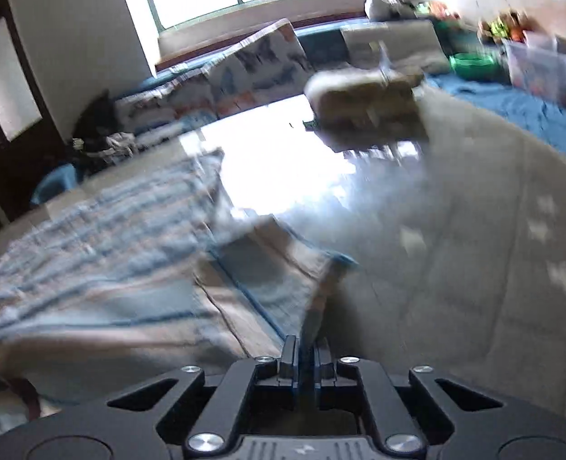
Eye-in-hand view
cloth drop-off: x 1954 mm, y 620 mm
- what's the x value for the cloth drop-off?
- 1954 mm
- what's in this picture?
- A black gripper at a striped cloth on a shiny grey surface, with cushions, more fabric, toys and a plastic bin in the background.
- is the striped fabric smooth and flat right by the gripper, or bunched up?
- It's bunched up into a raised fold there.
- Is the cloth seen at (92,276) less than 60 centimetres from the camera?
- Yep.
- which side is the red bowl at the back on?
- right side, but it's green
